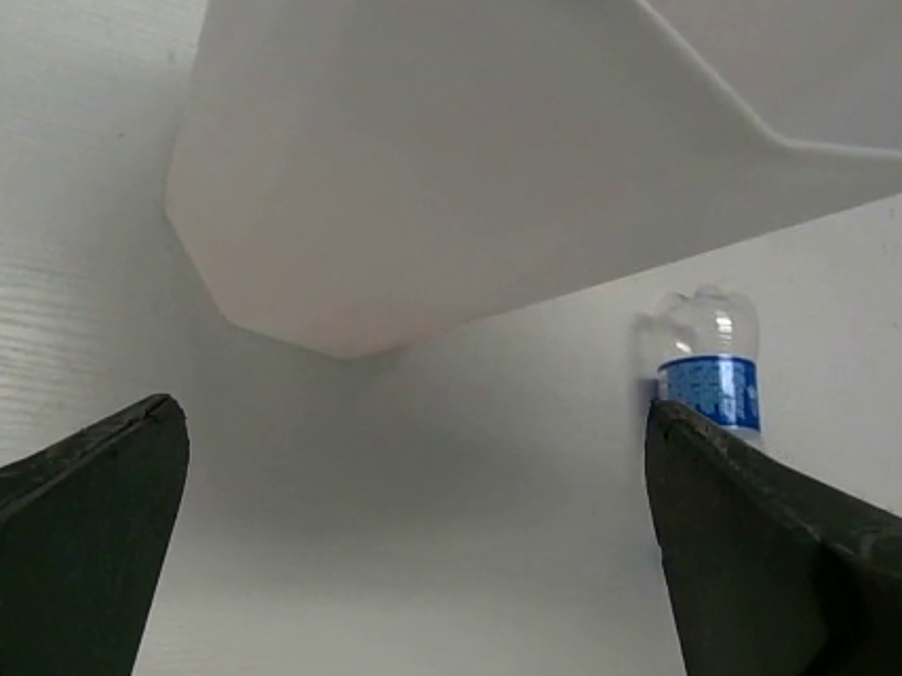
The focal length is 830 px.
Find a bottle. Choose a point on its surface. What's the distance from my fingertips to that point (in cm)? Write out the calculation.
Where the fingertips would meet: at (411, 417), depth ~ 14.9 cm
Bottle: at (707, 331), depth ~ 48.4 cm
Forward = object depth - fingertip depth = 48.4 - 14.9 = 33.5 cm
Right of the fingertips ~ 16.1 cm
Down from the fingertips ~ -1.2 cm
Total distance = sqrt(forward**2 + right**2 + down**2) = sqrt(33.5**2 + 16.1**2 + (-1.2)**2) = 37.2 cm
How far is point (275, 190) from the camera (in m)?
0.270
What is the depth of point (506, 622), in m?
0.420
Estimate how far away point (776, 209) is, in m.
0.190
